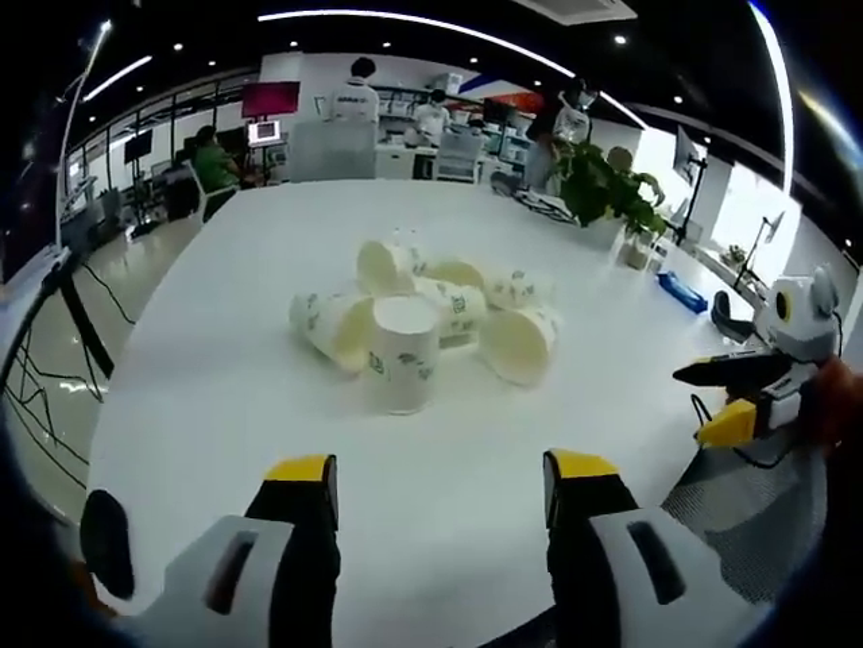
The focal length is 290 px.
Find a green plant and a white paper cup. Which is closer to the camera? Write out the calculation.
Green plant: pixel (598, 189), depth ≈ 61.7 cm
White paper cup: pixel (333, 323), depth ≈ 23.3 cm
Comparison: 23.3 < 61.7
Closer to the camera: white paper cup
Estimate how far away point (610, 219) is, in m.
0.692
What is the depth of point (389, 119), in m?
3.741
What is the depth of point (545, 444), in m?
0.229
